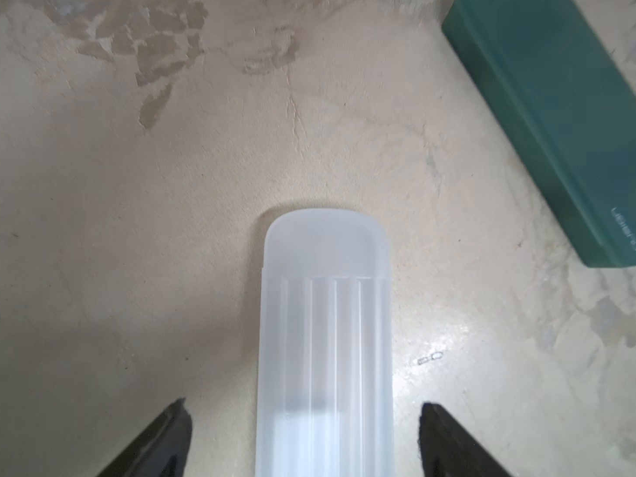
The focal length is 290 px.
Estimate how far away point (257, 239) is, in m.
0.180
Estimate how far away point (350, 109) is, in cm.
19.5
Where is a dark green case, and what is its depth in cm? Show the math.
Pixel: (619, 193)
Edges: (516, 151), (626, 83)
Size in pixels = sqrt((626 - 516)^2 + (151 - 83)^2) = 129 px
Real size: about 8.1 cm
Distance = focal length * real size / size in pixels = 290 * 8.1 / 129 = 18.2 cm
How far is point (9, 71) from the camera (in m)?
0.182
